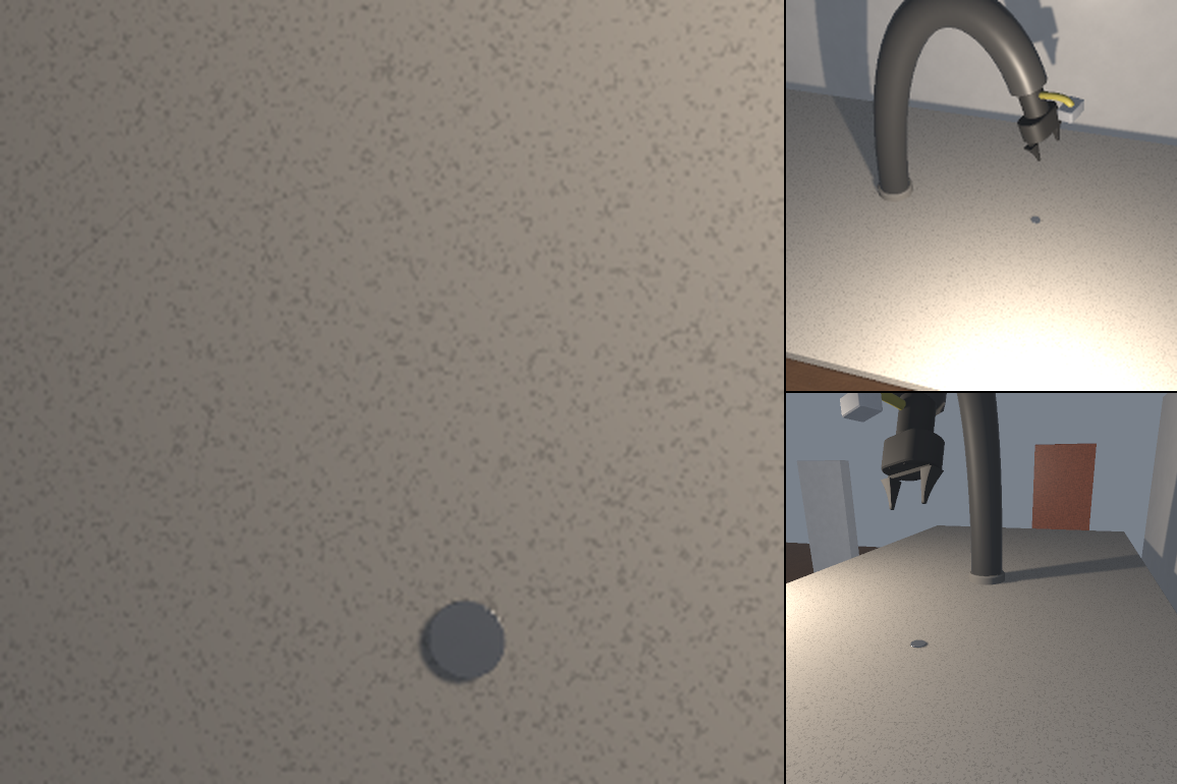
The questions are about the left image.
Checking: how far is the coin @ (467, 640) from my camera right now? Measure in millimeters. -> 316 mm
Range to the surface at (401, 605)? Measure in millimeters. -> 322 mm
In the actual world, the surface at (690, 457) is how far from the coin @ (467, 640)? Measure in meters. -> 0.090 m
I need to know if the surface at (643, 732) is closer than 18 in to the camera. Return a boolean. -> True
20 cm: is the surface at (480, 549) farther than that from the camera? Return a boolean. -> True
